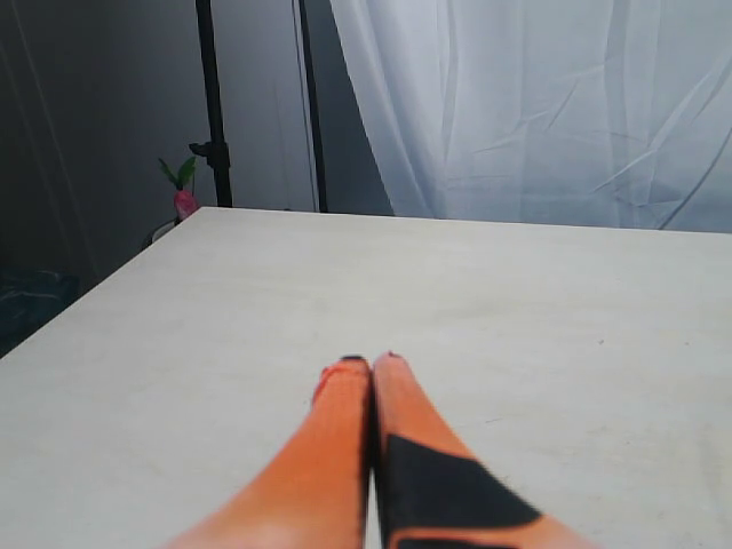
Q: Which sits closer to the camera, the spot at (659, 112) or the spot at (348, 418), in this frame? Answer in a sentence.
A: Looking at the spot at (659, 112) and the spot at (348, 418), the camera sits closer to the spot at (348, 418).
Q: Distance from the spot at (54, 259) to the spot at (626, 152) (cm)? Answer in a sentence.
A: The actual distance between the spot at (626, 152) and the spot at (54, 259) is close to 142.3 cm.
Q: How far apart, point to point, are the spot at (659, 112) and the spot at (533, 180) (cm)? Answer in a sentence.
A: The real-world distance between the spot at (659, 112) and the spot at (533, 180) is approximately 16.2 cm.
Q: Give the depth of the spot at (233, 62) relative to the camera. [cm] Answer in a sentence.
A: The spot at (233, 62) is at a depth of 103.6 cm.
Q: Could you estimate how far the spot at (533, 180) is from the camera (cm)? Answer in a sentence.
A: The spot at (533, 180) lies at roughly 74.7 cm from the camera.
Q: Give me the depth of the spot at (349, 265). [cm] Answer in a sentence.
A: By my estimate, the spot at (349, 265) is 59.7 cm from the camera.
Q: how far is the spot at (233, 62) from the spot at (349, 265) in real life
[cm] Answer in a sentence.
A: The distance of the spot at (349, 265) from the spot at (233, 62) is about 60.9 cm.
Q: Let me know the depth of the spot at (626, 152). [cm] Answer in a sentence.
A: The spot at (626, 152) lies at roughly 71.0 cm from the camera.
